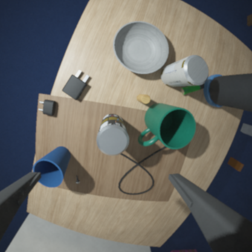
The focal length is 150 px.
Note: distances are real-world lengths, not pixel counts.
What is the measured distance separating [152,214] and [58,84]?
0.488m

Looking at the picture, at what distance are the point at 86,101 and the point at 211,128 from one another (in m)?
0.354

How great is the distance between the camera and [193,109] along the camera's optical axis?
38.5 centimetres

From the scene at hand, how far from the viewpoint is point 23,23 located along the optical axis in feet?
3.312

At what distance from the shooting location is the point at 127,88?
35.7cm

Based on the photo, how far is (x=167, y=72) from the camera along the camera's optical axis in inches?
12.23

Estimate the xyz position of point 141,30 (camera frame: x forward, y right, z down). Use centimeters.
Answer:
(31.5, 4.4, -22.5)

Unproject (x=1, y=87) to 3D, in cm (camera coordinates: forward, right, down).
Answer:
(112.3, -122.1, -37.9)

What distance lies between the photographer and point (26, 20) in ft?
3.293

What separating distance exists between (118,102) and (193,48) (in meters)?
0.251

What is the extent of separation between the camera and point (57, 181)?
0.295m

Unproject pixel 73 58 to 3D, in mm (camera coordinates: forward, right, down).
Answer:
(329, -124, -162)

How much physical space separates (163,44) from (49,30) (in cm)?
126.3

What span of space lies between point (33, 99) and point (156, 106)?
125.6 centimetres

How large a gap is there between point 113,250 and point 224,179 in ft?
5.563

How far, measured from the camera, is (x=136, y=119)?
1.232 ft

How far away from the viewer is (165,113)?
0.854 ft

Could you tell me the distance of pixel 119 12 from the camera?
1.026 feet
